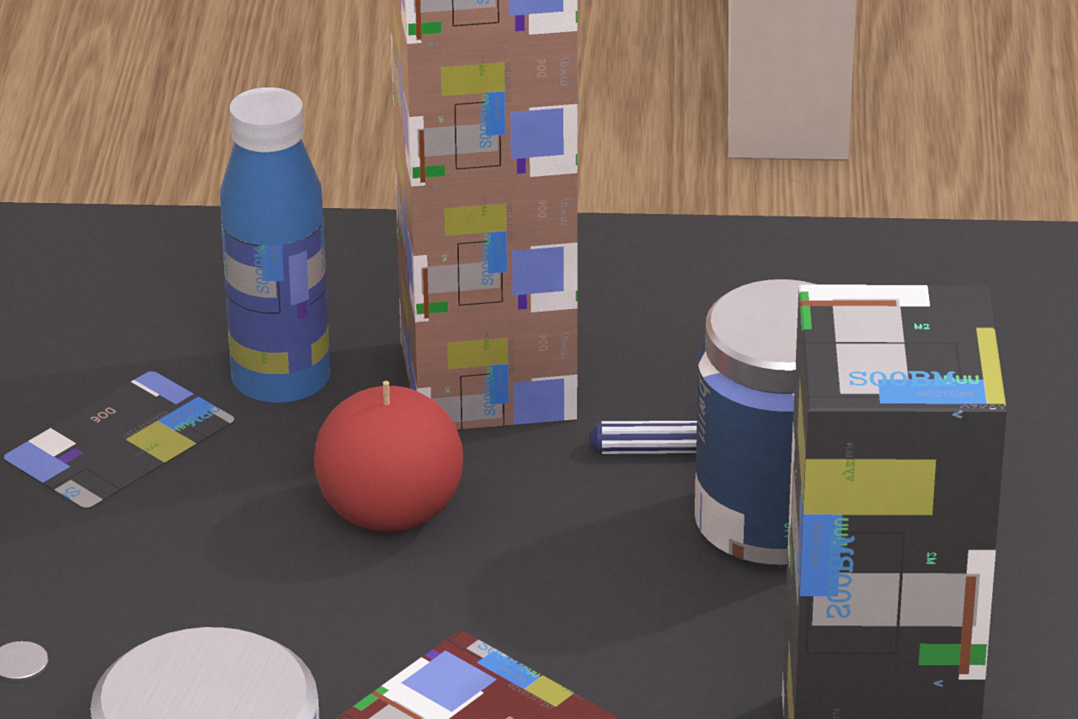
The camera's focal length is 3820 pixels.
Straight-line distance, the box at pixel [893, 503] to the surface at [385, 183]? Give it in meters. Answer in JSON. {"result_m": 2.08}
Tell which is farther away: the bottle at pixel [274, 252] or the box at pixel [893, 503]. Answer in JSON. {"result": "bottle"}
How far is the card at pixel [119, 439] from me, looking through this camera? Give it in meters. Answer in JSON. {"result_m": 1.62}
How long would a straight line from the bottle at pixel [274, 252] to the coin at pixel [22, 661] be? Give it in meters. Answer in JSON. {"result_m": 0.21}
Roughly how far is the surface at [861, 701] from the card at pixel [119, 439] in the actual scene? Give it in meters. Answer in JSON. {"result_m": 0.39}
